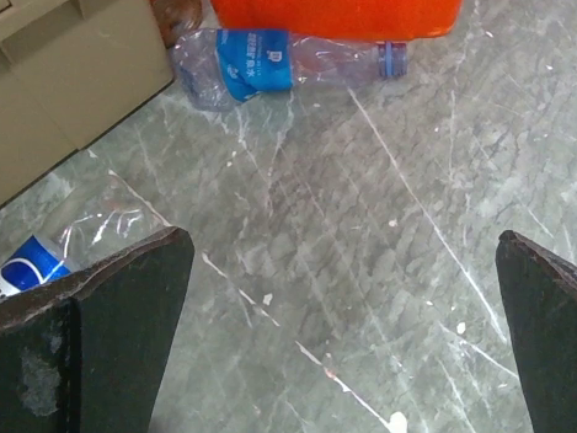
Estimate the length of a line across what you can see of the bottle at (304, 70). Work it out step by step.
Real span ~ 19.8 cm
Edge pixels: (176, 70), (406, 70)
Apparent span = 406 - 176 = 230 px
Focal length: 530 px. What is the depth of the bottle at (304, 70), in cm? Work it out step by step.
Distance = focal length * real span / apparent span = 530 * 19.8 / 230 = 45.6 cm
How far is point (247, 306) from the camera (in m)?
0.387
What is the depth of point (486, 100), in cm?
48.2
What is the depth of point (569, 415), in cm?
9.8
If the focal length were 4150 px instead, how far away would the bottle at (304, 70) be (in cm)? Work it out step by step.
Distance = focal length * real span / apparent span = 4150 * 19.8 / 230 = 357.3 cm
